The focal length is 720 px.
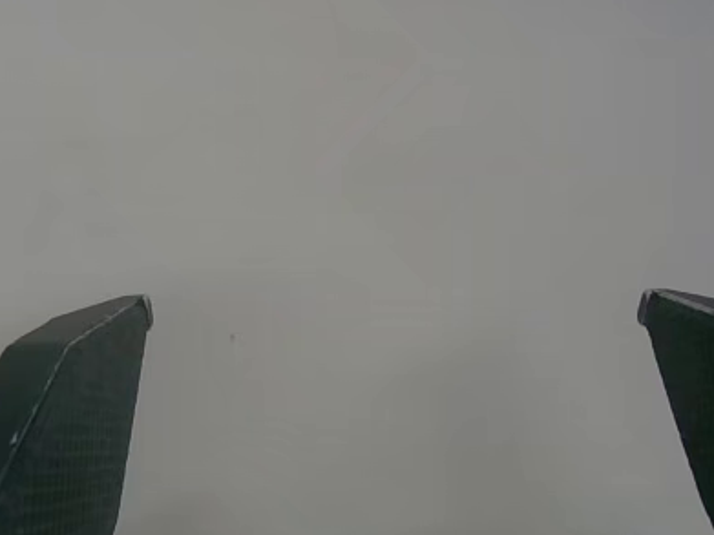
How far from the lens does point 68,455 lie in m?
0.07

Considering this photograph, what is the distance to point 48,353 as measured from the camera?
0.07 meters

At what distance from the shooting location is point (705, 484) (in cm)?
8.8

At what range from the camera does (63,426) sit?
68mm

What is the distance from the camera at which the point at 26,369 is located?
0.224ft

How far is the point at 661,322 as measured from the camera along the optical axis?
0.326 feet

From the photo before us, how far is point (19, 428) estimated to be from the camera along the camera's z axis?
2.42 inches

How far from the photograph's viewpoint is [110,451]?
81 millimetres

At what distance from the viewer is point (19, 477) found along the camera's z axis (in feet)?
0.20

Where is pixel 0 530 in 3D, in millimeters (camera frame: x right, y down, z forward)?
(-29, 22, 57)
